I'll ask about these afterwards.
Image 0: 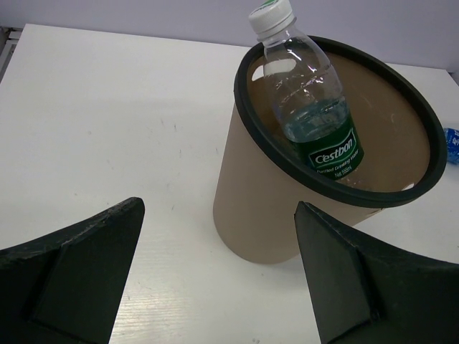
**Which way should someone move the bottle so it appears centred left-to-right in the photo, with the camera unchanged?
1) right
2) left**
2

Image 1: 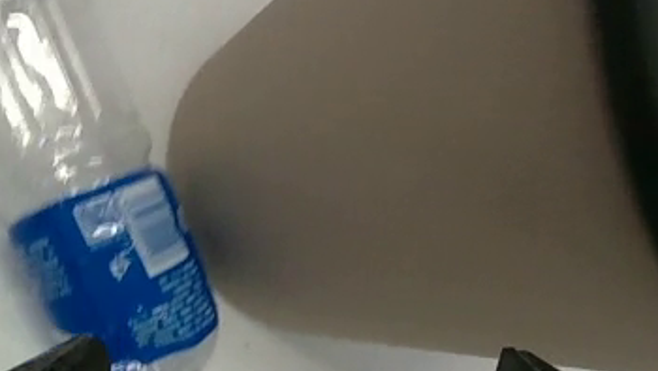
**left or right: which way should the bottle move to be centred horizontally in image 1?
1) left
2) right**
2

